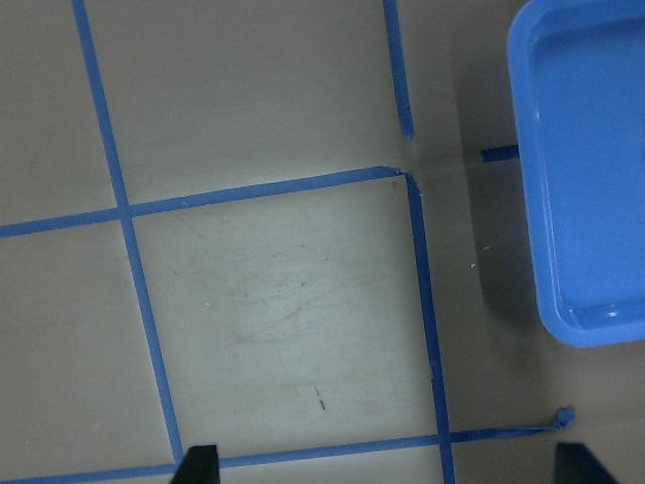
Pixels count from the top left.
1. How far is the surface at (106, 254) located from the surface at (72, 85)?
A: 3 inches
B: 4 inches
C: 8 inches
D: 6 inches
D: 6 inches
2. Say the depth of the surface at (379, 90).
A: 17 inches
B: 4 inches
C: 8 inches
A: 17 inches
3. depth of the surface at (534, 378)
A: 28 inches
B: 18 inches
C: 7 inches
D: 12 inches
B: 18 inches
